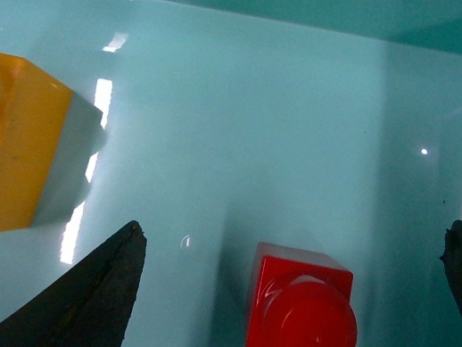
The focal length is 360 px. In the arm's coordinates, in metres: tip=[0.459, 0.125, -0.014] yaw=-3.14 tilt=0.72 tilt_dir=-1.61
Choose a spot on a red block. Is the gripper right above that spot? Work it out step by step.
Red block: pixel (302, 302)
Going straight down, the gripper lands at: (274, 219)
Gap right in the picture ≈ 0.004 m
Gap up in the picture ≈ -0.022 m
Picture right, in the arm's axes = (cos(yaw), sin(yaw)) = (cos(-3.14), sin(-3.14)) = (-1.000, -0.002)
Picture up, in the arm's axes = (-sin(yaw), cos(yaw)) = (0.002, -1.000)
Move = gap right · picture right + gap up · picture up = 0.004 · (-1.000, -0.002) + (-0.022) · (0.002, -1.000) = (-0.004, 0.022) m
Goal = tip + move = (0.459, 0.125) + (-0.004, 0.022) = (0.455, 0.147) m
Distance to move = √((-0.004)² + 0.022²) = 0.022 m
Lined up (within 0.02 m)? 0.022 ≥ 0.02, so no
